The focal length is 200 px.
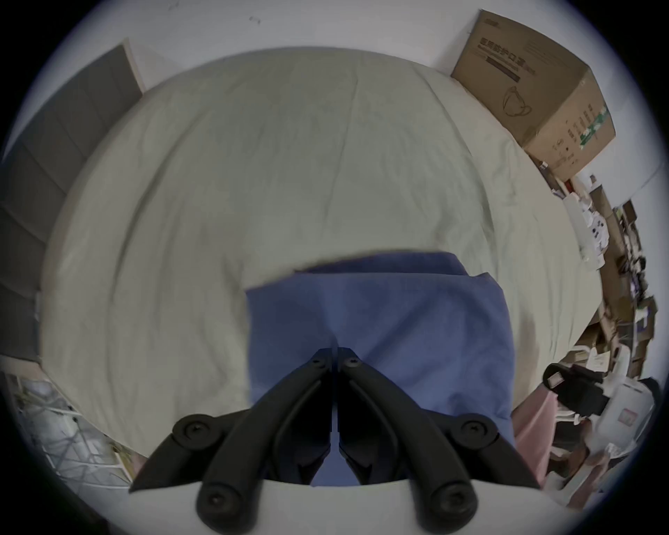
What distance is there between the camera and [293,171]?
20.3cm

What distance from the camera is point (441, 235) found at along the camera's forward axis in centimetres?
20.0

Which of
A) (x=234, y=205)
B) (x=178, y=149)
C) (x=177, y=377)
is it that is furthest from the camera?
(x=178, y=149)

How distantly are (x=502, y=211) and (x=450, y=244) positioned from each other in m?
0.16

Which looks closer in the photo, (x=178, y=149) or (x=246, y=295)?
(x=246, y=295)

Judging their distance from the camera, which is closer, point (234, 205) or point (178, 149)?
point (234, 205)

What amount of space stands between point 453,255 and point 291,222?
0.570 feet

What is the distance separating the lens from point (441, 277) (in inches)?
6.85

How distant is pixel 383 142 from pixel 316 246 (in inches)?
7.39

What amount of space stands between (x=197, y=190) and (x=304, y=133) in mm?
156

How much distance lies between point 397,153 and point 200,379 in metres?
0.34

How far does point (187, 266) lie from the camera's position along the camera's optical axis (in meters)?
0.16

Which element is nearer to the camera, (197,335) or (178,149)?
(197,335)

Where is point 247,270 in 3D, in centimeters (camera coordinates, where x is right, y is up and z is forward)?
(-7.6, -0.2, 16.3)

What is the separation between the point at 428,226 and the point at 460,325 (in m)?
0.11

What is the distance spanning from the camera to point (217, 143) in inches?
8.27

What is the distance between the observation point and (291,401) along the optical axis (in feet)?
0.20

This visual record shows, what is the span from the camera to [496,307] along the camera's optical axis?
0.535ft

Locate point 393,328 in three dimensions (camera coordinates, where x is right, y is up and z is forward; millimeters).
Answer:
(49, -51, 156)

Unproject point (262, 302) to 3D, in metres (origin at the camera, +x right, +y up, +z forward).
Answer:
(-0.061, -0.028, 0.157)

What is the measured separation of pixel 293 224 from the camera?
0.596ft

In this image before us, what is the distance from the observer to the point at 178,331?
13.7cm

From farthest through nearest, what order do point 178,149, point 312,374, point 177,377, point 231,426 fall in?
point 178,149 > point 177,377 > point 312,374 > point 231,426
